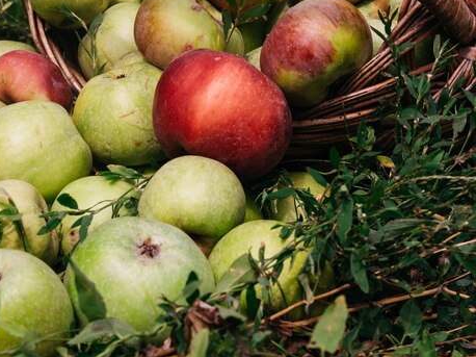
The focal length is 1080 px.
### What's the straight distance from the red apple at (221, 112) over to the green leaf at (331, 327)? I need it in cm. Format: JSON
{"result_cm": 20.2}

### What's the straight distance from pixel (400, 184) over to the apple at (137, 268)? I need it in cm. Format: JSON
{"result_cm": 15.6}

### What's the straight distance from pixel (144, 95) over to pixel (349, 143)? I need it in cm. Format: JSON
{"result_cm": 14.5}

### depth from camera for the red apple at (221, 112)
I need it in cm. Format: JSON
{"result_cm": 68.3}

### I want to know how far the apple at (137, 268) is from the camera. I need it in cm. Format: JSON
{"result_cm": 58.3}

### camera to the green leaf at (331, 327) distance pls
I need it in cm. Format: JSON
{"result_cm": 51.2}

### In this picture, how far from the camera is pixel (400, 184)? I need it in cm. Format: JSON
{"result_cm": 61.4}

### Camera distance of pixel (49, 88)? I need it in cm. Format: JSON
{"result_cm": 78.3}

